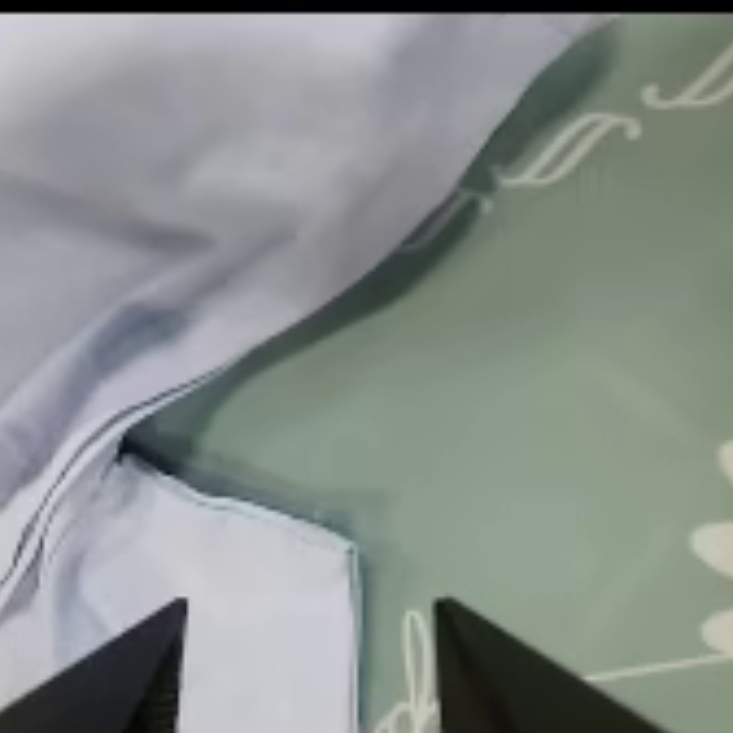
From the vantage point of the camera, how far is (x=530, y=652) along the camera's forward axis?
0.166m

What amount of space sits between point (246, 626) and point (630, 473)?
0.131m

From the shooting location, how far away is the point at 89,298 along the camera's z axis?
0.966 feet

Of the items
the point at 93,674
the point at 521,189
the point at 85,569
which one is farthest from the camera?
the point at 85,569

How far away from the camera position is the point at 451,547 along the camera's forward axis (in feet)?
0.853

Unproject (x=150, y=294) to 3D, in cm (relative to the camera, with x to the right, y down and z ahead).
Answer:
(-6.2, -2.1, 28.7)

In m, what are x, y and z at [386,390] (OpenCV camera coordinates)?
(0.005, 0.006, 0.258)

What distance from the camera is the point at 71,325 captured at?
0.987 ft

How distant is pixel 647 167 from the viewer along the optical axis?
215 millimetres

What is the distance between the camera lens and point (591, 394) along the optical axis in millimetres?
232

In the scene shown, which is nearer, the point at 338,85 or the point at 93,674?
the point at 93,674

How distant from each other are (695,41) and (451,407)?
96mm

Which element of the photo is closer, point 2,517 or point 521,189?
point 521,189

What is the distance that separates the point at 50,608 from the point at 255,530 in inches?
3.92

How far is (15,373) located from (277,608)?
11.2 centimetres

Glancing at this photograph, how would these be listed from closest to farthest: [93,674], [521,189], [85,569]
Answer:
[93,674] → [521,189] → [85,569]

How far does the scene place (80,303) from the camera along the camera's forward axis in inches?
11.67

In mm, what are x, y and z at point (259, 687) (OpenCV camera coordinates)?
(-33, 100, 303)

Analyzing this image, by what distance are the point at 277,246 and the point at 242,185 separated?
18 mm

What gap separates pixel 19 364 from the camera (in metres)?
0.311

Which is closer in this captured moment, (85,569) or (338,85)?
(338,85)

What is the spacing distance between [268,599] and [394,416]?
7.6cm

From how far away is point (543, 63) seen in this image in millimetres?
221
